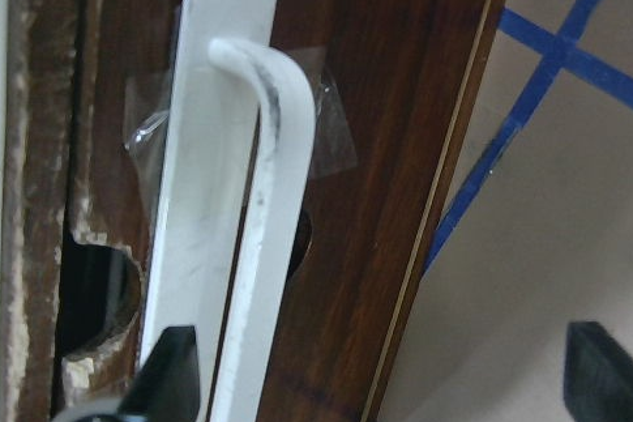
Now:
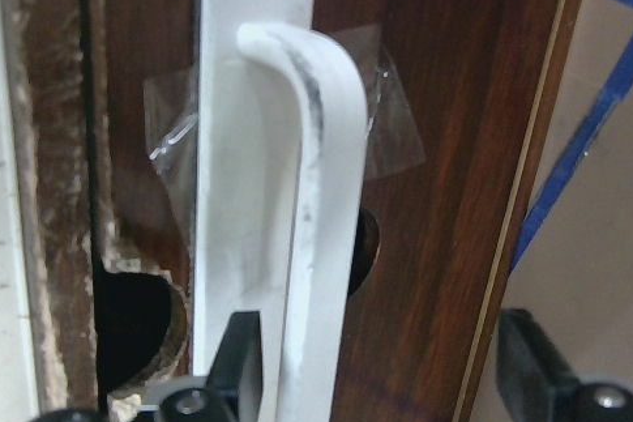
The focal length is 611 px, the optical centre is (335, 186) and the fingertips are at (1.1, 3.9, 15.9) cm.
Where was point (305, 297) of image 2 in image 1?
[253, 269]
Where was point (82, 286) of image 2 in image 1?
[53, 255]
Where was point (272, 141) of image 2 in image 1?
[229, 139]
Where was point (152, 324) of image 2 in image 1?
[109, 293]
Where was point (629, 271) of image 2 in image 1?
[522, 274]
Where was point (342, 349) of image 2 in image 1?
[276, 331]
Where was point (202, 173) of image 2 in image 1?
[168, 162]
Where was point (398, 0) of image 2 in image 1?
[341, 28]
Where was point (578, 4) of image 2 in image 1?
[491, 43]
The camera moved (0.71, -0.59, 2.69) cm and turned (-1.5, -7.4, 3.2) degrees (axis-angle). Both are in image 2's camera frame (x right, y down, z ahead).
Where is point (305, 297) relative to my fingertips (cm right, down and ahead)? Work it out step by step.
Same point in image 1: (253, 269)
Lens distortion: small
Corrected for the turn = (253, 269) rotated by (1.5, 7.4, -3.2) degrees = (337, 254)
Disparity in y = 254 - 297 = -43 px
Pixels from centre = 254 - 186 = 68 px
Depth = (focal length · move down - pixels from centre · move ahead) / disparity = (611 · (-0.59) - 68 · 2.69) / (-43) = (-360.49 - 182.92) / (-43) = -543.41 / (-43) = 12.6 cm
Right of the camera = (x - centre x) · depth / focal length = (305 - 335) · 12.6 / 611 = -0.6 cm
Down from the camera = (y - centre y) · depth / focal length = (297 - 186) · 12.6 / 611 = 2.3 cm
Offset = (right, down, depth) - fingertips = (-0.6, 2.3, 12.6) - (1.1, 3.9, 15.9) = (-1.7, -1.6, -3.3) cm
Between the fingers? no
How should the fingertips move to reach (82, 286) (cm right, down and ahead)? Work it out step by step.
Same point in image 1: (53, 255)
Lens distortion: small
Corrected for the turn = (53, 255) rotated by (1.5, 7.4, -3.2) degrees = (148, 249)
Disparity in x = 148 - 82 = 66 px
Pixels from centre = 148 - 335 = -187 px
Depth = (focal length · move right - pixels from centre · move ahead) / disparity = (611 · 0.71 - (-187) · 2.69) / 66 = (433.81 - (-503.03)) / 66 = 936.84 / 66 = 14.2 cm
Right of the camera = (x - centre x) · depth / focal length = (82 - 335) · 14.2 / 611 = -5.9 cm
Down from the camera = (y - centre y) · depth / focal length = (286 - 186) · 14.2 / 611 = 2.3 cm
Offset = (right, down, depth) - fingertips = (-5.9, 2.3, 14.2) - (1.1, 3.9, 15.9) = (-7.0, -1.6, -1.7) cm
Between the fingers? no
